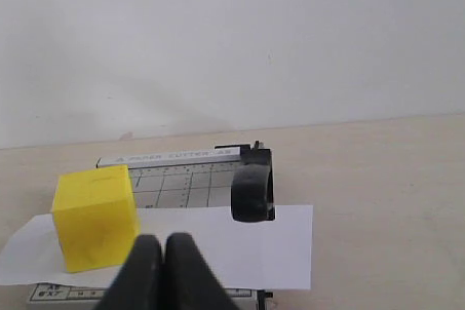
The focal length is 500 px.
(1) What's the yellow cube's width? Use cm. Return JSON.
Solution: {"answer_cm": 6.3}
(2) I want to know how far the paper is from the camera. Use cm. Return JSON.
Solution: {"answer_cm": 39.1}
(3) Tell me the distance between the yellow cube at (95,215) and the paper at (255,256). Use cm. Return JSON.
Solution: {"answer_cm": 12.7}
